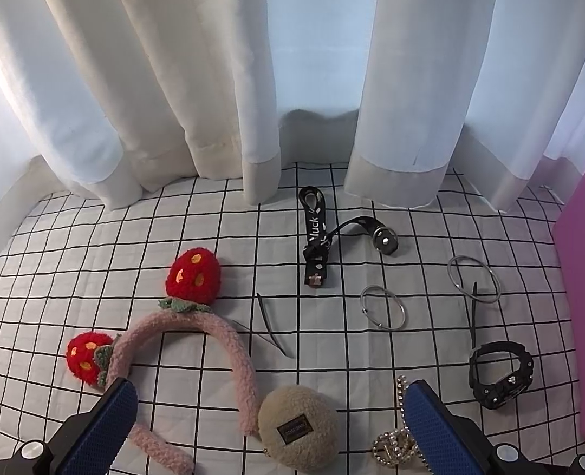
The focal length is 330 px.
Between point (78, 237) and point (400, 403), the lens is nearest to point (400, 403).
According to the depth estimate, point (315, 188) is 40 centimeters from the camera.
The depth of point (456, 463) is 7 centimeters.
